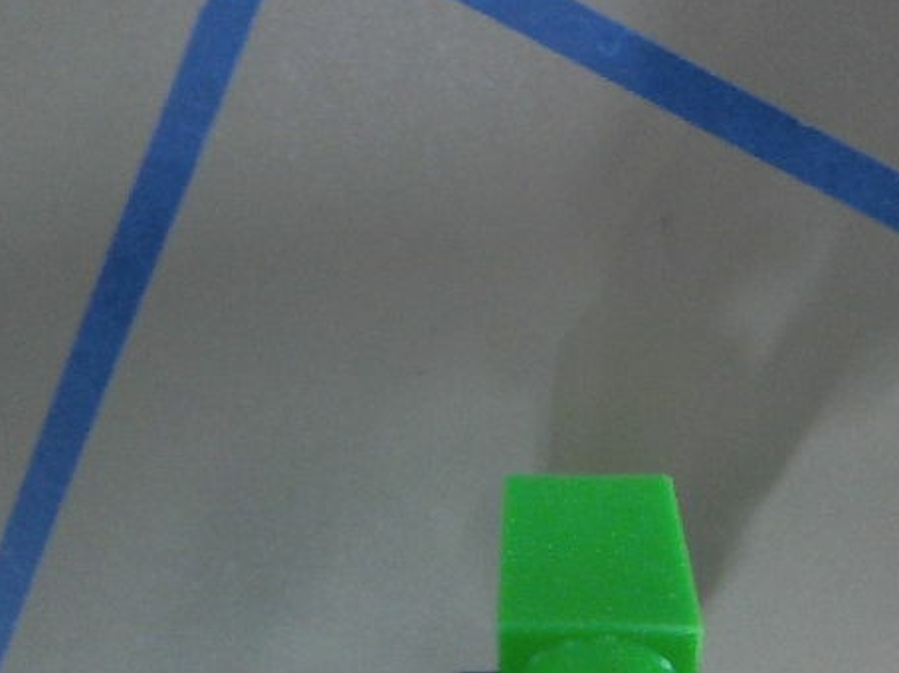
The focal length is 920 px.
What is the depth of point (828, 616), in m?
0.201
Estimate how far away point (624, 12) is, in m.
0.167
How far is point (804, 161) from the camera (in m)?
0.172
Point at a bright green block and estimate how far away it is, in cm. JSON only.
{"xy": [599, 594], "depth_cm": 13.9}
